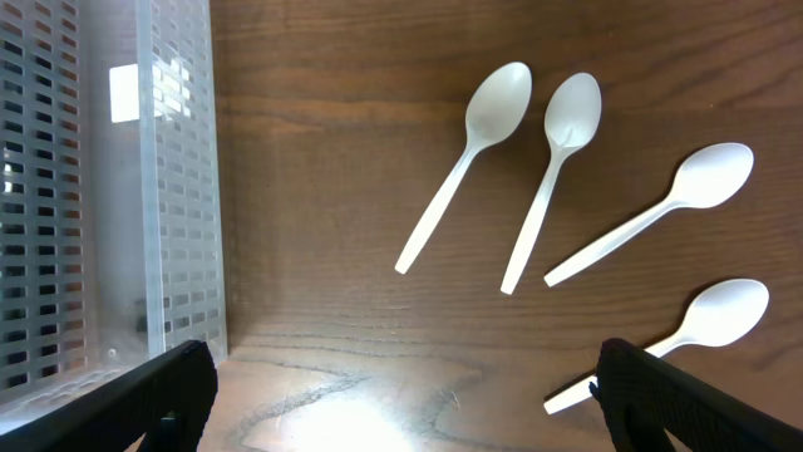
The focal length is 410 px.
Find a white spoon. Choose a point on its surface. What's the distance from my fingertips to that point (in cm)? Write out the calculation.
Where the fingertips would meet: at (396, 373), depth ≈ 9.5 cm
White spoon: at (497, 106), depth ≈ 28.4 cm
Forward = object depth - fingertip depth = 28.4 - 9.5 = 18.9 cm
Right of the fingertips ≈ 7.0 cm
Down from the fingertips ≈ -11.7 cm
Distance = √(forward² + right² + down²) = √(18.9² + 7.0² + (-11.7)²) = 23.3 cm
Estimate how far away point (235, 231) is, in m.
0.30
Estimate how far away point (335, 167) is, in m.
0.30
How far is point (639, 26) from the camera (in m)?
0.29
